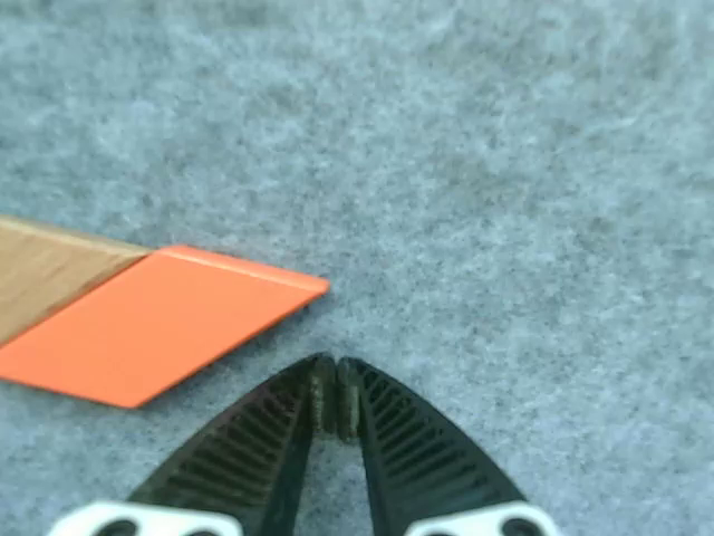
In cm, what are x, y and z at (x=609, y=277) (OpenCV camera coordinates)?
(5.4, 0.2, 11.5)

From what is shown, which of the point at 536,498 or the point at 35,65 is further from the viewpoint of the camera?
the point at 536,498

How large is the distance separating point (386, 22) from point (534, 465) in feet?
0.35

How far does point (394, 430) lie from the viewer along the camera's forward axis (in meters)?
0.10

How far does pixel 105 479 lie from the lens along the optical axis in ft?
0.39

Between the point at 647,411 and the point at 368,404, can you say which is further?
the point at 647,411

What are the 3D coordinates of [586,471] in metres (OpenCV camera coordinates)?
(0.053, 0.050, 0.124)

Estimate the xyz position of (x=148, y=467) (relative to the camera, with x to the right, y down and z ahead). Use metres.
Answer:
(-0.052, 0.047, 0.119)

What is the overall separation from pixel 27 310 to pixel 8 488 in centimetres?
5.0

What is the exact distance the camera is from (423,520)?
7.6 centimetres

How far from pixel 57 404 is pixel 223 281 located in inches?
2.05

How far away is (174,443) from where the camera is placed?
118mm

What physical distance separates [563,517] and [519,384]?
3.7 centimetres

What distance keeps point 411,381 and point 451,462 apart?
0.03m

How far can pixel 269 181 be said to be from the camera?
10.7 cm

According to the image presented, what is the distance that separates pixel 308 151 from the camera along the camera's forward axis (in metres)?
0.11

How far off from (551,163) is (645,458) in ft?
0.25

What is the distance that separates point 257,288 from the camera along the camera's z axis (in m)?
0.10

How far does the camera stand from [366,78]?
4.11 inches

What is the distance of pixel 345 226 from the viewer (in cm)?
11.0
